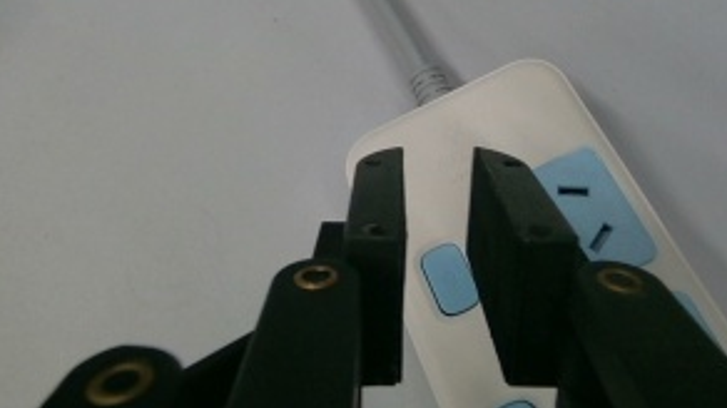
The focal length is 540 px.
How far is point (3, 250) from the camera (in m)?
0.22
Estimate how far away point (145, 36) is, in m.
0.24
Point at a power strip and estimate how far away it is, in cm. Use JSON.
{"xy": [516, 113], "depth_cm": 15.3}
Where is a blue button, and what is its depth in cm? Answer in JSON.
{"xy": [444, 264], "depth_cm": 14.3}
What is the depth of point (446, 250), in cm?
14.4
